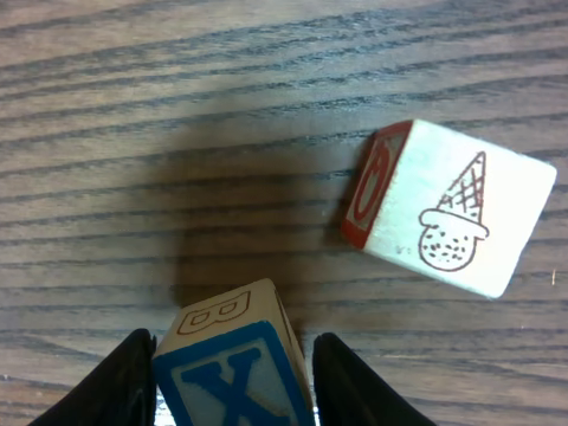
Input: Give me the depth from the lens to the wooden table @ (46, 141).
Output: 10.5 centimetres.
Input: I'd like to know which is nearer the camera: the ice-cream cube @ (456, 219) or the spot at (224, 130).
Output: The ice-cream cube @ (456, 219).
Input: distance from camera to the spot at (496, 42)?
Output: 10.7 centimetres.
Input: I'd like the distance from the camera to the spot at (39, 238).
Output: 10.9 centimetres.
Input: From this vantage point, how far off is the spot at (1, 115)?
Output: 10.4 centimetres.
